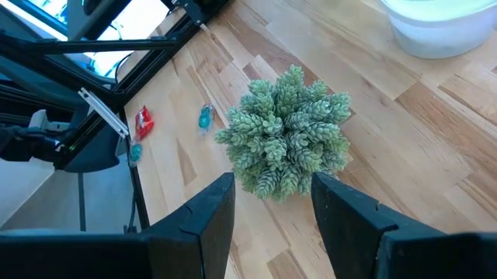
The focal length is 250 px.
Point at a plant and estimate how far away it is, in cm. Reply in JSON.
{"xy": [283, 139], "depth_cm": 25.1}
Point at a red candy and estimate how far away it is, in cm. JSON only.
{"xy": [144, 121], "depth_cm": 59.7}
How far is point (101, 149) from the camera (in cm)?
123.9
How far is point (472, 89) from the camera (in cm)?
28.8
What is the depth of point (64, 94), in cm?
138.9
